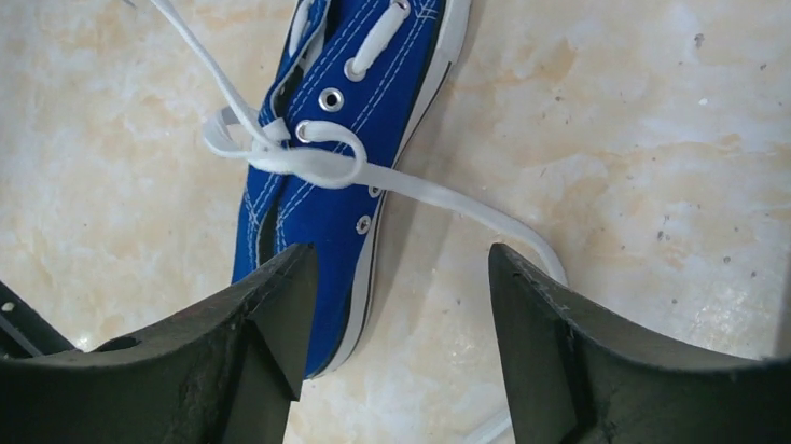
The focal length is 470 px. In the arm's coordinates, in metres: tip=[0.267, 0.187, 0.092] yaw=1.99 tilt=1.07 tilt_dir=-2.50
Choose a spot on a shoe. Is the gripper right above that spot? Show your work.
Shoe: pixel (382, 13)
Going straight down, the gripper lands at: (466, 256)
Offset right in the picture ≈ -0.018 m
Offset up in the picture ≈ 0.099 m
Picture right, in the arm's axes = (cos(yaw), sin(yaw)) = (cos(1.99), sin(1.99)) = (-0.407, 0.913)
Picture up, in the arm's axes = (-sin(yaw), cos(yaw)) = (-0.913, -0.407)
Move = offset right × picture right + offset up × picture up = -0.018 × (-0.407, 0.913) + 0.099 × (-0.913, -0.407) = (-0.083, -0.057) m
Target = tip + move = (0.267, 0.187) + (-0.083, -0.057) = (0.184, 0.130) m
Length of the move = √((-0.083)² + (-0.057)²) = 0.101 m
Lined up (within 0.02 m)? 0.101 ≥ 0.02, so no
